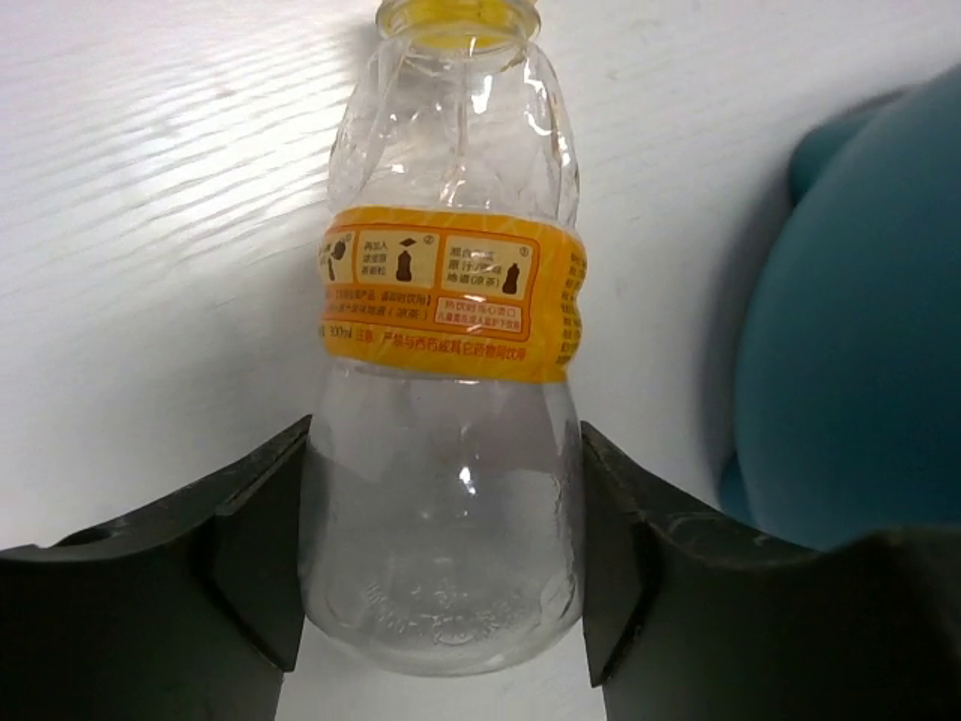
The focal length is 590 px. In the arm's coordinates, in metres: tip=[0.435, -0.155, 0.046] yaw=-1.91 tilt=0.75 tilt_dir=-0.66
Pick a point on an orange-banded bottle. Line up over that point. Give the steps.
Orange-banded bottle: at (442, 521)
Where the gripper would land: (448, 432)
Offset right in the picture ≈ -0.011 m
Offset up in the picture ≈ -0.005 m
Picture right, in the arm's axes = (cos(yaw), sin(yaw)) = (cos(-1.91), sin(-1.91)) = (-0.333, -0.943)
Picture up, in the arm's axes = (-sin(yaw), cos(yaw)) = (0.943, -0.333)
Move = offset right × picture right + offset up × picture up = -0.011 × (-0.333, -0.943) + (-0.005) × (0.943, -0.333) = (-0.001, 0.012) m
Target = tip + move = (0.435, -0.155) + (-0.001, 0.012) = (0.434, -0.143) m
Distance to move = √((-0.001)² + 0.012²) = 0.012 m
Lined up already (within 0.02 m)? 0.012 < 0.02, so yes
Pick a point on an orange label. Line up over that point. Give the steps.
Orange label: at (436, 292)
Where the gripper would land: (448, 432)
Offset right in the picture ≈ -0.011 m
Offset up in the picture ≈ 0.037 m
Picture right, in the arm's axes = (cos(yaw), sin(yaw)) = (cos(-1.91), sin(-1.91)) = (-0.333, -0.943)
Picture up, in the arm's axes = (-sin(yaw), cos(yaw)) = (0.943, -0.333)
Move = offset right × picture right + offset up × picture up = -0.011 × (-0.333, -0.943) + 0.037 × (0.943, -0.333) = (0.039, -0.002) m
Target = tip + move = (0.435, -0.155) + (0.039, -0.002) = (0.474, -0.157) m
Distance to move = √(0.039² + (-0.002)²) = 0.039 m
Lined up already (within 0.02 m)? 0.039 ≥ 0.02, so no
